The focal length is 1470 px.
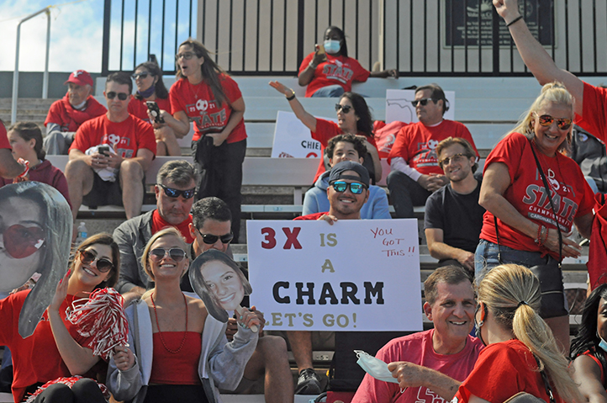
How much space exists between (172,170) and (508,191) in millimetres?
2518

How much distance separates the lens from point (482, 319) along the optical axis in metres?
4.72

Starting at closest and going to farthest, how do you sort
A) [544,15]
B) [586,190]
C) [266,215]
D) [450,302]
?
[450,302] < [586,190] < [266,215] < [544,15]

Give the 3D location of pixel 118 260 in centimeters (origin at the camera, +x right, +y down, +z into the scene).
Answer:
(-86, 27, 682)

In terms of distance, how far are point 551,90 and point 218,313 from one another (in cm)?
207

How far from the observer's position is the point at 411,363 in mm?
5534

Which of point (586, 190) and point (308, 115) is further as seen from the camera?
point (308, 115)

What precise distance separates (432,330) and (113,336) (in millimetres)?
1332

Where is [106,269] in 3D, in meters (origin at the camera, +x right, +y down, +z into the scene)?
(-0.89, 0.31, 6.62)

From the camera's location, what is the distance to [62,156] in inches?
500

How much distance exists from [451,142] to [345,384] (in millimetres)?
2978

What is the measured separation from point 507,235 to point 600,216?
0.45 metres

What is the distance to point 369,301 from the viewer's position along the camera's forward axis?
25.5 ft

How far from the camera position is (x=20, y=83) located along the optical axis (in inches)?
831

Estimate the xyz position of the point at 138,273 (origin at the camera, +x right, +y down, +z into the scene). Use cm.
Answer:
(-93, 40, 833)

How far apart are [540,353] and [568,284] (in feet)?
17.3

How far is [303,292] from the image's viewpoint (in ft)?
26.0

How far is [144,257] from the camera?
6773 millimetres

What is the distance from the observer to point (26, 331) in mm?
3761

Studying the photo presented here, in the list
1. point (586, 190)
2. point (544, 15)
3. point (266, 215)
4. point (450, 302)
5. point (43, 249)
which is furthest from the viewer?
point (544, 15)

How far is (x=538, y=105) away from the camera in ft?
22.7

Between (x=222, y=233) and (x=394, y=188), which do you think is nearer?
(x=222, y=233)
